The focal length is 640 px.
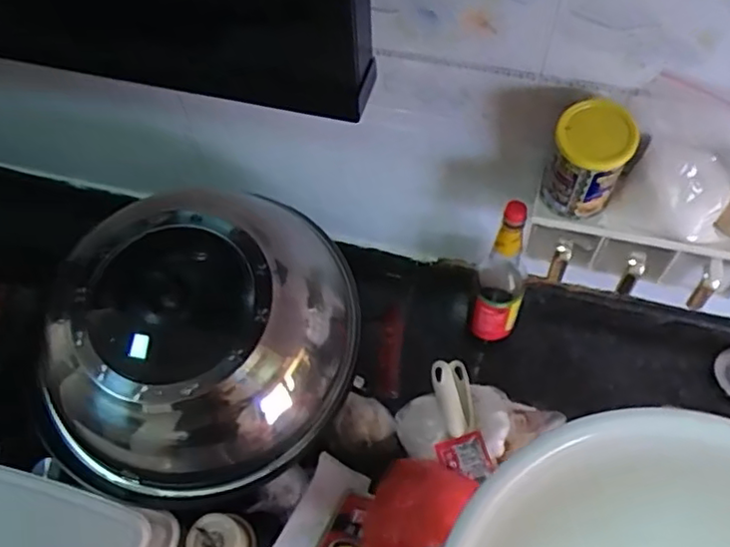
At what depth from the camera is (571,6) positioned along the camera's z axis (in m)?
0.559

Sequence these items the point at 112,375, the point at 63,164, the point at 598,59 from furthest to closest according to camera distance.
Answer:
the point at 63,164 > the point at 112,375 > the point at 598,59

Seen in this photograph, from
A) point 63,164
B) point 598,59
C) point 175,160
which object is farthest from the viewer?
point 63,164

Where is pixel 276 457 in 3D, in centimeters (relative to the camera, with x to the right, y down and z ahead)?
(-10.1, 21.1, 73.3)

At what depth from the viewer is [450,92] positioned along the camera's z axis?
27.04 inches

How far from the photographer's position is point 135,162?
0.963m

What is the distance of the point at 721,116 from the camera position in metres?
0.632

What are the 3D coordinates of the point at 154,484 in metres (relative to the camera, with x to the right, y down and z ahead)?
(-0.242, 0.242, 0.732)

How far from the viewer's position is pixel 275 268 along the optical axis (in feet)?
2.571

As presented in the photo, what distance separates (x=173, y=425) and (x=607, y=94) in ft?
1.854

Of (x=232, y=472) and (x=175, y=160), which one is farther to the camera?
(x=175, y=160)

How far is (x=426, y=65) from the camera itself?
0.674 metres

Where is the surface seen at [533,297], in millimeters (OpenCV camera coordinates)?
(245, 36, 930)

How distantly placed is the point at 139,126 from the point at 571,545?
73.3 centimetres

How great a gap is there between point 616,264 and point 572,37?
0.863 feet

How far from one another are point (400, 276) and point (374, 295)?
0.065 meters

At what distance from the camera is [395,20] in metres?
0.643

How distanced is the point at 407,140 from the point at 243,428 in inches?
15.36

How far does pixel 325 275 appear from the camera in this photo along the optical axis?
0.843 meters

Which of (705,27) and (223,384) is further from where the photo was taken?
(223,384)

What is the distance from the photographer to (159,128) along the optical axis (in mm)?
850

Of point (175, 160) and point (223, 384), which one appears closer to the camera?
point (223, 384)

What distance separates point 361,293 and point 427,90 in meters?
0.417
